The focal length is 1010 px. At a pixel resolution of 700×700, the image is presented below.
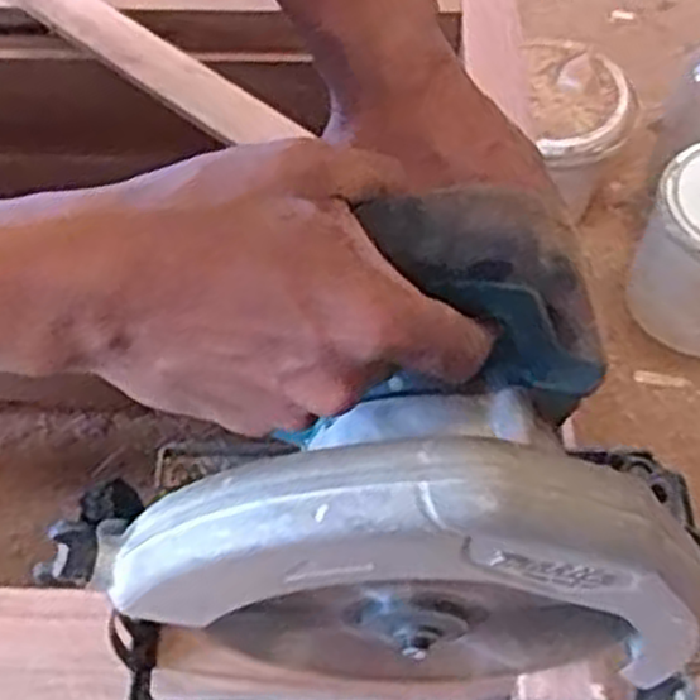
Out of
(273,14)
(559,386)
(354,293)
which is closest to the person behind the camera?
(354,293)

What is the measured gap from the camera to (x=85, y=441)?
124.6 centimetres

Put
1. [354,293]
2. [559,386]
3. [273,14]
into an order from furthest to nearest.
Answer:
1. [273,14]
2. [559,386]
3. [354,293]

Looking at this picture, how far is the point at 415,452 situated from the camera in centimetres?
28.4

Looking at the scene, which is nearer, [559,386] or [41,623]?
[559,386]

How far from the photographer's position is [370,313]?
283mm

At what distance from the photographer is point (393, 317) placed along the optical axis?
0.286m

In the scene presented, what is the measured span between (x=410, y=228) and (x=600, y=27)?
5.029 feet

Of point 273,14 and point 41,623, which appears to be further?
point 273,14

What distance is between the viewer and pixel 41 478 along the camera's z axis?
1204 mm

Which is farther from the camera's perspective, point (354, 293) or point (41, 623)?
point (41, 623)

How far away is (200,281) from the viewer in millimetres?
279

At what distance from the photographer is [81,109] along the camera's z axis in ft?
2.347

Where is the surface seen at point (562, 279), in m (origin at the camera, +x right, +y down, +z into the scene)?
(0.063, -0.021, 0.300)

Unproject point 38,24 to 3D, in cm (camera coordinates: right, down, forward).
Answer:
(-21.6, -22.6, 69.0)

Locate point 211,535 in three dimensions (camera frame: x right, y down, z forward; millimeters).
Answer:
(-40, 54, 299)

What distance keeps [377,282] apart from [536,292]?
53 mm

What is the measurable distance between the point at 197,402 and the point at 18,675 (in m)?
0.217

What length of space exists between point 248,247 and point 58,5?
1.543ft

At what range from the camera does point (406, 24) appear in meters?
0.364

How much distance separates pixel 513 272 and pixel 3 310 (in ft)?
0.472

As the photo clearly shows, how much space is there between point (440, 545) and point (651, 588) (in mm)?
72

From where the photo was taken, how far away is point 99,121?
715 millimetres
